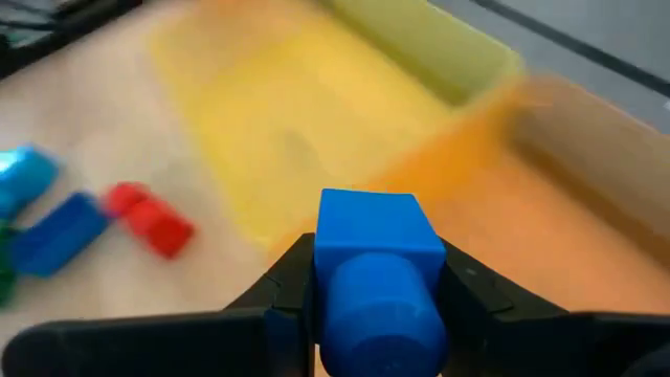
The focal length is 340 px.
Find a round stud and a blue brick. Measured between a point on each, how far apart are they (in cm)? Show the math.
Round stud: at (382, 308), depth ≈ 7.1 cm
Blue brick: at (378, 246), depth ≈ 8.6 cm
Offset in the image plane ≈ 1.0 cm
Depth offset = 8.6 - 7.1 = 1.5 cm
Distance = sqrt(offset in the image plane^2 + depth offset^2) = sqrt(1.0^2 + 1.5^2) = 1.8 cm
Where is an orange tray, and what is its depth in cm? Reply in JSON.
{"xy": [492, 199], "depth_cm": 21.8}
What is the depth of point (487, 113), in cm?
18.6
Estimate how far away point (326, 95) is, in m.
0.292
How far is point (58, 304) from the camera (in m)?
0.244
